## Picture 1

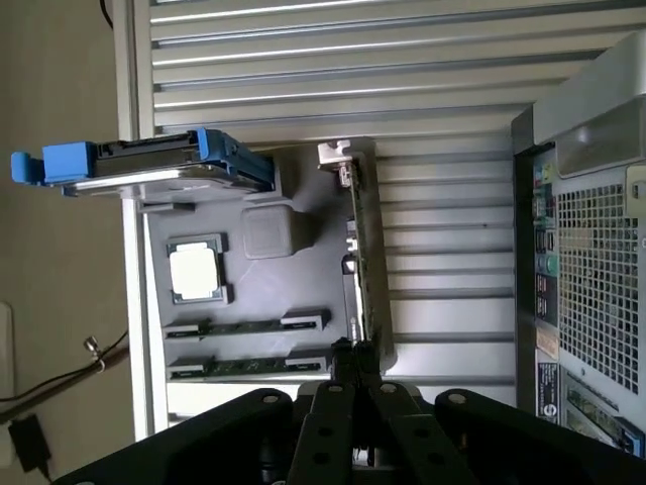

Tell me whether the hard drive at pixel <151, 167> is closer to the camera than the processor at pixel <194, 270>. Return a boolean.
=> true
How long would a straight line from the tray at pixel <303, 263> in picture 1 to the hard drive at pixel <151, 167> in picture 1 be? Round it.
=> 17 centimetres
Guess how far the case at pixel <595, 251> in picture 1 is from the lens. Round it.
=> 24 centimetres
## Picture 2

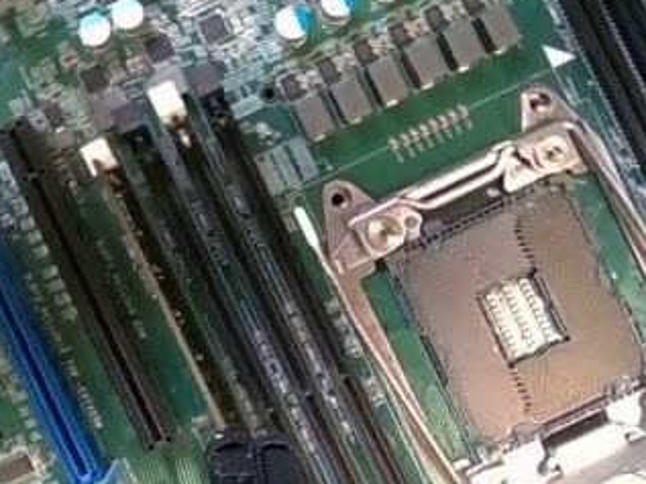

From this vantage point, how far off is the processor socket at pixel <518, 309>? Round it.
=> 21 centimetres
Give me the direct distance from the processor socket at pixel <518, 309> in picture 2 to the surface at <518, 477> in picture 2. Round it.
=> 4 centimetres
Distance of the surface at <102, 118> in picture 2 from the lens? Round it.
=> 20 centimetres
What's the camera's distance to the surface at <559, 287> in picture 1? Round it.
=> 28 centimetres
